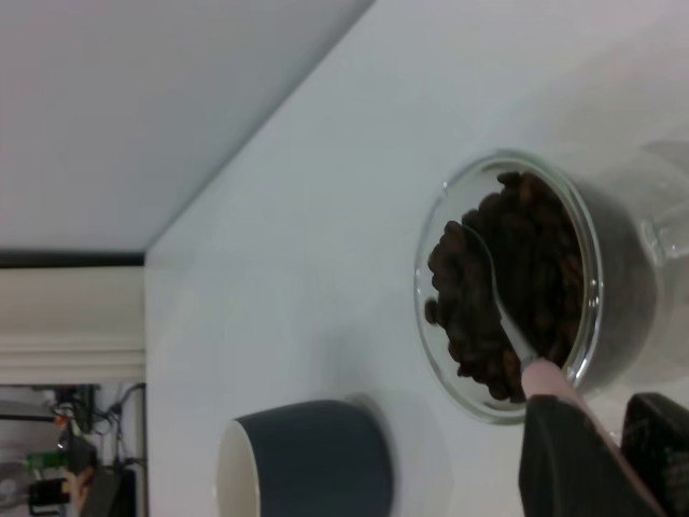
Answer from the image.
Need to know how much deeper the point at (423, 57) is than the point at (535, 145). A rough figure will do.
78 millimeters.
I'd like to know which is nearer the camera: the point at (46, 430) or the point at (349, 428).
The point at (349, 428).
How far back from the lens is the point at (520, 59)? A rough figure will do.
314 millimeters.
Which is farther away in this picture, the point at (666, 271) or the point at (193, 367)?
The point at (193, 367).
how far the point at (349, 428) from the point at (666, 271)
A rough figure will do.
220 millimeters.
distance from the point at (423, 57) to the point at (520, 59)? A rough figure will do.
80 millimeters.
